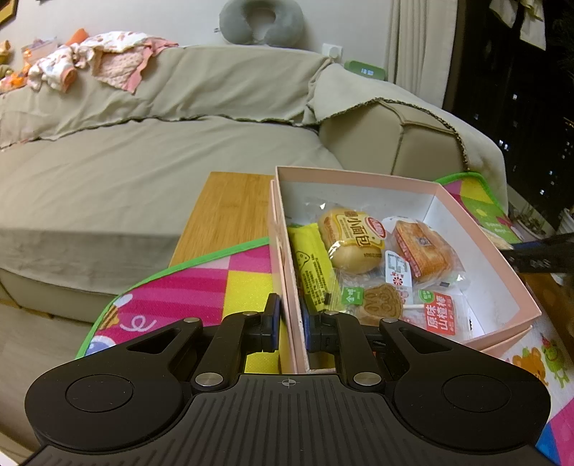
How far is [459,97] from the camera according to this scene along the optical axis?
61.8cm

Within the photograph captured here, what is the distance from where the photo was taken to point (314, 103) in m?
0.719

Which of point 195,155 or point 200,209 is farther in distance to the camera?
point 195,155

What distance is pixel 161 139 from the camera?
627mm

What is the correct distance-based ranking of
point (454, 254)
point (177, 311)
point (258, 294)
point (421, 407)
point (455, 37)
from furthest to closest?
point (455, 37)
point (454, 254)
point (258, 294)
point (177, 311)
point (421, 407)

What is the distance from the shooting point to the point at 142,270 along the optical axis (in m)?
0.435

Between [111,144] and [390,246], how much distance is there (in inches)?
28.47

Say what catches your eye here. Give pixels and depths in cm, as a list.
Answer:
- colourful play mat [215,283]: 21.0 cm
- beige covered sofa [143,161]: 52.2 cm
- small bread [353,240]: 22.1 cm
- pink box [482,246]: 19.9 cm
- yellow pack [310,265]: 20.0 cm
- orange cake pack [423,251]: 22.5 cm

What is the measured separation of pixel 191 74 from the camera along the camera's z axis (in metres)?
0.744

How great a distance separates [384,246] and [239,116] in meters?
0.785

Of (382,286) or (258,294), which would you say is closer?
(382,286)

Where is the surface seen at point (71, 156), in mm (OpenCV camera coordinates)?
(-595, -219, 534)

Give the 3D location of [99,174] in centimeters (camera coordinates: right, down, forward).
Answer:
(-41.6, -13.6, 47.4)

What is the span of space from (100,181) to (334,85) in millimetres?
611

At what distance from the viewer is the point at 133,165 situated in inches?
19.97

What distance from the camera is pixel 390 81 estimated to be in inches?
31.05

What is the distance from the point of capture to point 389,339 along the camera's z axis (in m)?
0.078

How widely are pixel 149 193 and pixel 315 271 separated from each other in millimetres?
389
